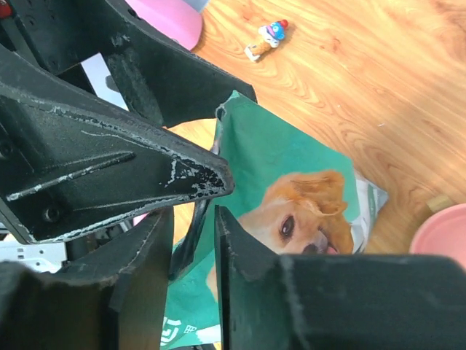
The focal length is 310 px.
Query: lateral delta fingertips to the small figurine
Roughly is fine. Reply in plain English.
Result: Around 11 cm right.
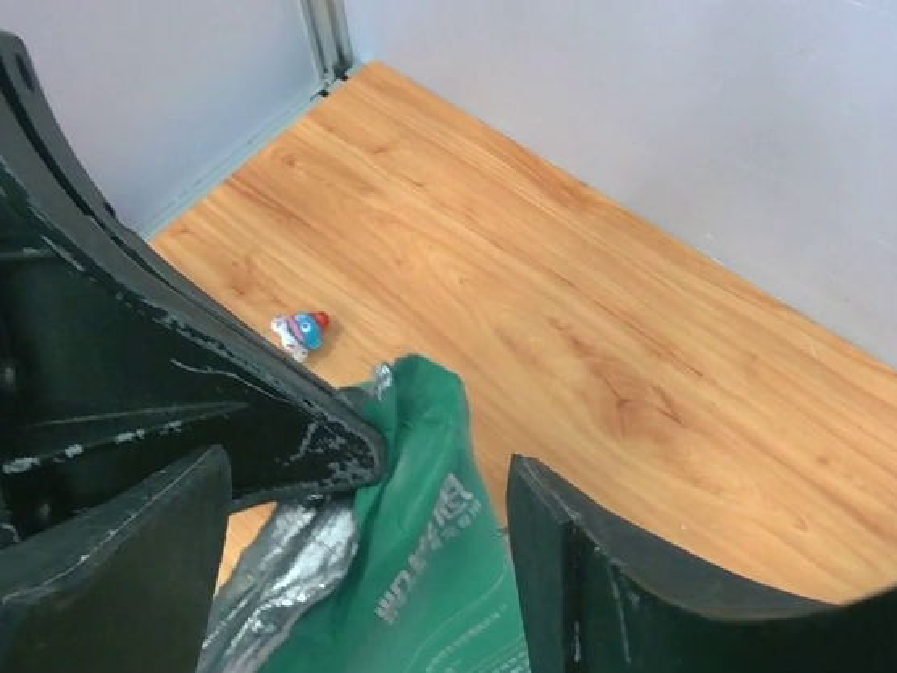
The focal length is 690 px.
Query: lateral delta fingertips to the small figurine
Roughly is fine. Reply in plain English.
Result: Around 7 cm left.
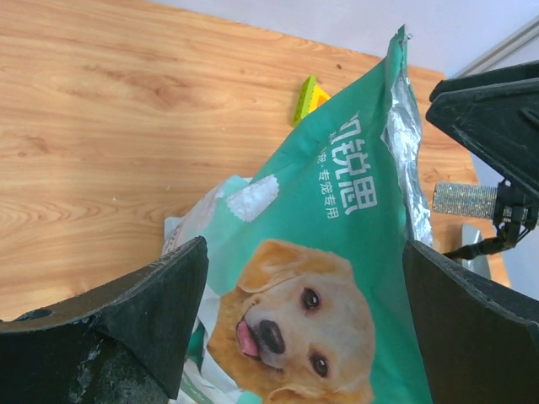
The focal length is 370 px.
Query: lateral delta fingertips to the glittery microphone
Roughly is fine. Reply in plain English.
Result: Around 19 cm right.
